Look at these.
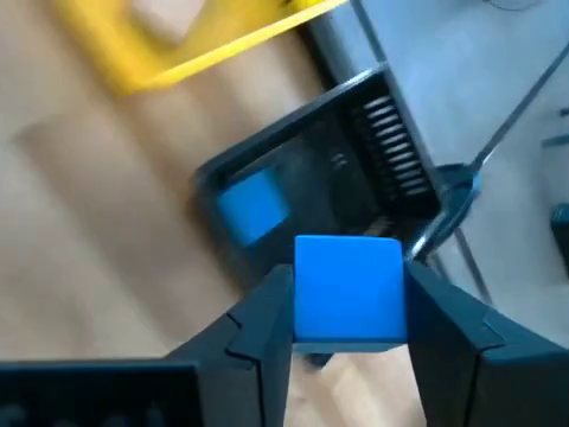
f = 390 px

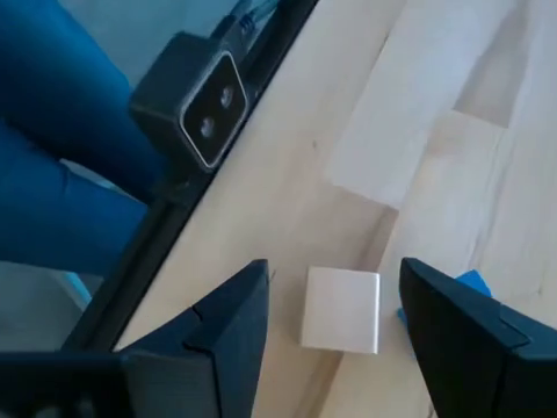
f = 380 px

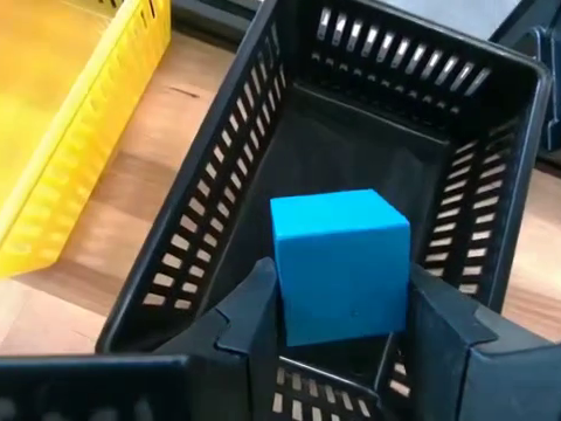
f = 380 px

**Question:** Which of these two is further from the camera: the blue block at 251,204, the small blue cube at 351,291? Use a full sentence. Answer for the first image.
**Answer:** Of the blue block at 251,204 and the small blue cube at 351,291, the camera is farther from the blue block.

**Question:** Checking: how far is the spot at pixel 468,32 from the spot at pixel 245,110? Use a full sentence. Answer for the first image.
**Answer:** The spot at pixel 468,32 and the spot at pixel 245,110 are 249.7cm apart.

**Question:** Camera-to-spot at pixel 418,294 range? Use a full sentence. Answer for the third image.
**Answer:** The spot at pixel 418,294 has a depth from the camera of 8.1cm.

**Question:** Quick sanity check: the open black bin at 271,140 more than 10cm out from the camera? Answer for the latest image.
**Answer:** yes

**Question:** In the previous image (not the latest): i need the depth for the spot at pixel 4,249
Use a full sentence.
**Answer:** The camera sees the spot at pixel 4,249 at a depth of 48.6cm.

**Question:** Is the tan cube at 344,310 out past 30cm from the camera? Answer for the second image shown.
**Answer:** no

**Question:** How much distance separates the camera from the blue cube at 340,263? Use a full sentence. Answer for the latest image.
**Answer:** From where the picture was taken, the blue cube at 340,263 is about 8.1cm away.

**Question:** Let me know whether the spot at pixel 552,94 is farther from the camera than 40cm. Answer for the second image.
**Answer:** no

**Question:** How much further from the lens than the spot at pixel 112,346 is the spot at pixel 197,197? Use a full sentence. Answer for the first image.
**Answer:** Measured from the camera, the spot at pixel 197,197 sits behind the spot at pixel 112,346 by 3.2cm.

